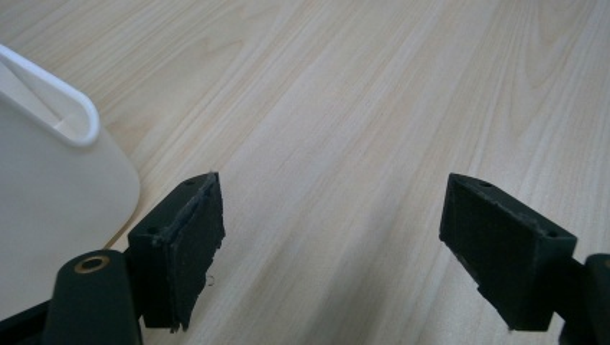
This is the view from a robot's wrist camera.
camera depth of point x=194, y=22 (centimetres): 20.9
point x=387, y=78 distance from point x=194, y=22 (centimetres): 13.3
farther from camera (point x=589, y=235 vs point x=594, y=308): point x=589, y=235
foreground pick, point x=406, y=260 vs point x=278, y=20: point x=406, y=260
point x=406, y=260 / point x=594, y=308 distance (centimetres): 8.0
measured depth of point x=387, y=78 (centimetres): 18.4
